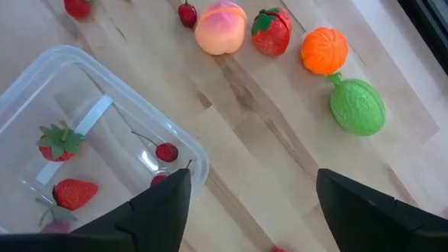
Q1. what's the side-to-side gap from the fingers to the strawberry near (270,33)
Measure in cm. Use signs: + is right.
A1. 2.3

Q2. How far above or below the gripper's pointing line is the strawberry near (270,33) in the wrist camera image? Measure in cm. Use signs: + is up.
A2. 6.6

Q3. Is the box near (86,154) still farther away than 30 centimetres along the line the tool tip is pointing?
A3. Nope.

